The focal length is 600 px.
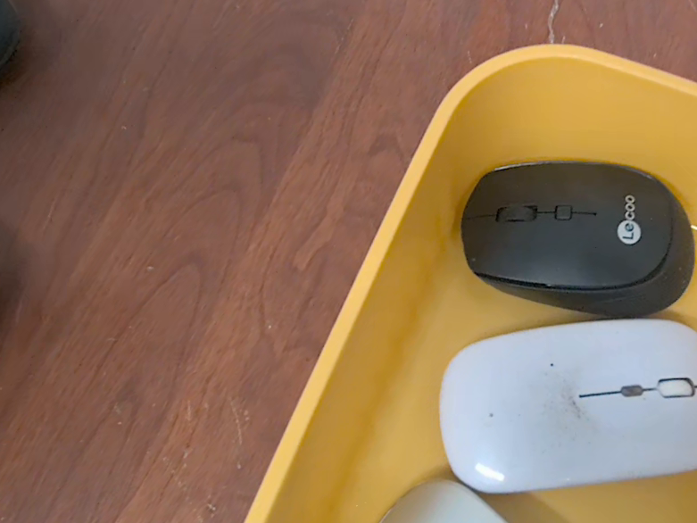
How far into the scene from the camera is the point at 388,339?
0.23 meters

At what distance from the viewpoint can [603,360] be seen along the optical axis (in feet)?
0.69

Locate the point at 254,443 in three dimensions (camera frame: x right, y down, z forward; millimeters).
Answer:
(-35, 68, 248)

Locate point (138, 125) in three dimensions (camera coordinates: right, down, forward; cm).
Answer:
(-9.4, -5.8, 31.8)

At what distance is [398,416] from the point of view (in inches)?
9.47

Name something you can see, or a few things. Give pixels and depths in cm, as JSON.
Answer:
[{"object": "white mouse", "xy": [582, 401], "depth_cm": 20.7}]

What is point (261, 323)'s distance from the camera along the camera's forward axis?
0.879 feet

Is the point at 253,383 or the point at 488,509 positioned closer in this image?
the point at 488,509

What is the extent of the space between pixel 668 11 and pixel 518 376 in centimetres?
21.9

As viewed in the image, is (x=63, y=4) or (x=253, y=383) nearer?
(x=253, y=383)

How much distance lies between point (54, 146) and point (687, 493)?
1.031ft

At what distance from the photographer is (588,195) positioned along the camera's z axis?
0.23 m

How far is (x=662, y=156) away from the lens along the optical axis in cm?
23.2

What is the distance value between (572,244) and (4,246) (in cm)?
24.4

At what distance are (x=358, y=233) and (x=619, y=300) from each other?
0.389 feet

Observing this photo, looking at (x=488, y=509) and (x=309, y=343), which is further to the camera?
(x=309, y=343)

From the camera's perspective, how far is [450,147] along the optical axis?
0.755ft

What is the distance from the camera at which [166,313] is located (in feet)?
0.91
